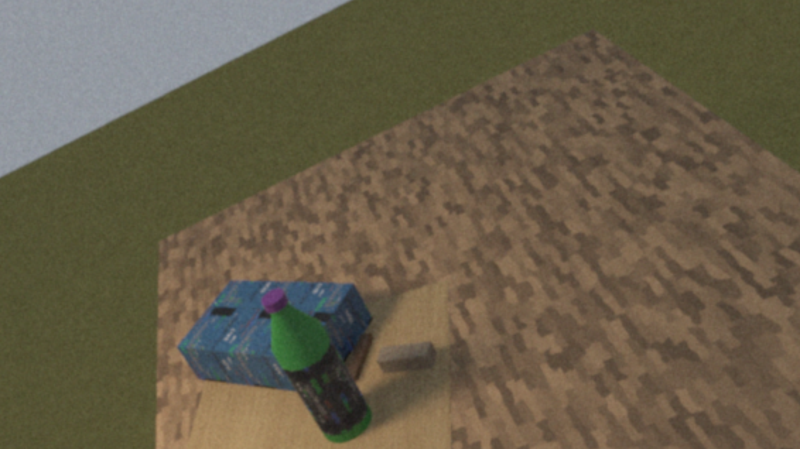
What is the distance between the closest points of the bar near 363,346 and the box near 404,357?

0.036 metres

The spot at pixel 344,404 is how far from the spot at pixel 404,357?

0.118 metres

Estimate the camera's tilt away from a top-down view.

59 degrees

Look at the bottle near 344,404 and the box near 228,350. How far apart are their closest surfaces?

0.040 metres

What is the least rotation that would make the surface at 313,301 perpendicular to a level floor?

90 degrees

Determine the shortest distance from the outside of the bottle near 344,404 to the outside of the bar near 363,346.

0.038 metres

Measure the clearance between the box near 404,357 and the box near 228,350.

0.067 metres

